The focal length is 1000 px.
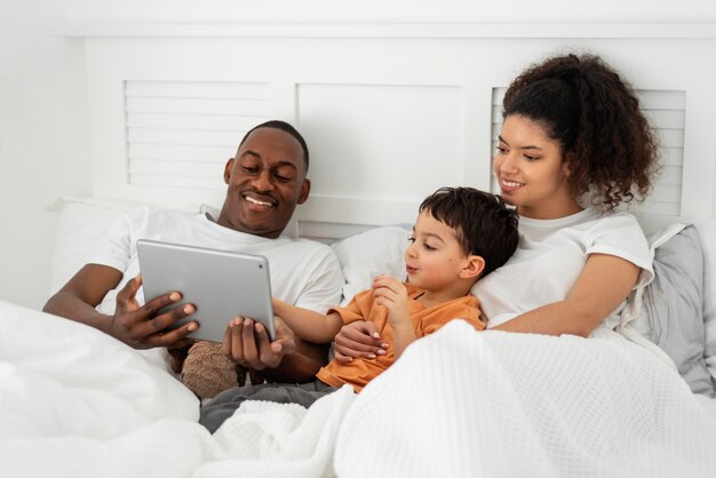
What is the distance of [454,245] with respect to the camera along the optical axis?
6.13ft

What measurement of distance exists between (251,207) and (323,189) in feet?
0.86

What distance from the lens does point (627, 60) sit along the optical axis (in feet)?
6.87

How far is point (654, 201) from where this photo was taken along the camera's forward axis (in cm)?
214

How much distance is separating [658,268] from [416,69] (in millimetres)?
700

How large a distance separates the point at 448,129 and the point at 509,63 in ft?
0.67

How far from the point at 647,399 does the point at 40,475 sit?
0.94m

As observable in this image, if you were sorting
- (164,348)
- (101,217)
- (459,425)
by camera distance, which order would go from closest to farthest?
(459,425)
(164,348)
(101,217)

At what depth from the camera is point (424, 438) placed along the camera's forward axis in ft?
4.17

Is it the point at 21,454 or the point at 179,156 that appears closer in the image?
the point at 21,454

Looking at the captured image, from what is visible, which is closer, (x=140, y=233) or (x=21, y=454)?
(x=21, y=454)

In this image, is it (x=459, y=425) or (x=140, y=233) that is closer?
(x=459, y=425)

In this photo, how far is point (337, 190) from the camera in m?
2.40

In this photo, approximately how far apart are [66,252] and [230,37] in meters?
0.65

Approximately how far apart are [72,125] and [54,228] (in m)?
0.29

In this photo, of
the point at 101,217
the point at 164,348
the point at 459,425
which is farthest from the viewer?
the point at 101,217

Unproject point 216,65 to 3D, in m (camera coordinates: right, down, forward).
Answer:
(-0.35, -0.43, 2.45)

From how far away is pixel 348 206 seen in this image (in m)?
2.38

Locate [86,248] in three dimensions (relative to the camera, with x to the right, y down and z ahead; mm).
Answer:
(-650, 23, 2385)

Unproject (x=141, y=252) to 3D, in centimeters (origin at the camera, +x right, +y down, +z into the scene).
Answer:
(-37, 2, 171)

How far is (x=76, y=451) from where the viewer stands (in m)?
1.33

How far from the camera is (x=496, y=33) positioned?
84.5 inches

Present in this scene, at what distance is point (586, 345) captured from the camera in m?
1.62
